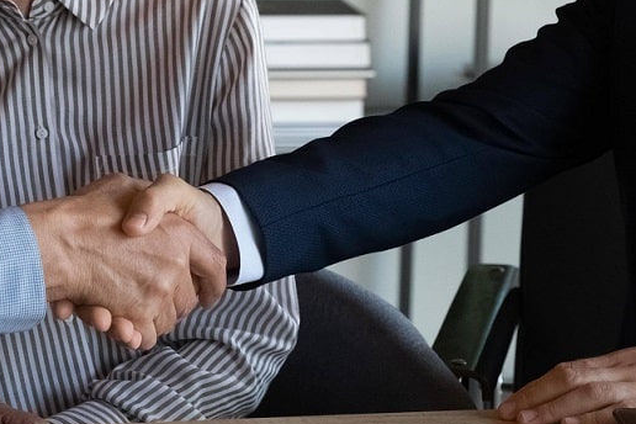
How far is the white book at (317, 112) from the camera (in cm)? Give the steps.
Opposite edges: (271, 114), (363, 114)
True size ≈ 15.2 cm
Apparent size = 363 − 271 = 92 px
Focal length ≈ 1950 px
Depth = focal length × true size ÷ apparent size = 1950 × 15.2 ÷ 92 = 322.2 cm
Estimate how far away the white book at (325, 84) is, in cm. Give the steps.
Opposite edges: (268, 86), (367, 86)
True size ≈ 16.2 cm
Apparent size = 367 − 268 = 99 px
Depth = focal length × true size ÷ apparent size = 1950 × 16.2 ÷ 99 = 319.1 cm
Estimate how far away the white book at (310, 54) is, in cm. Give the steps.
Opposite edges: (264, 57), (371, 56)
True size ≈ 17.6 cm
Apparent size = √((371 − 264)² + (57 − 56)²) = 107 px
Depth = focal length × true size ÷ apparent size = 1950 × 17.6 ÷ 107 = 320.7 cm
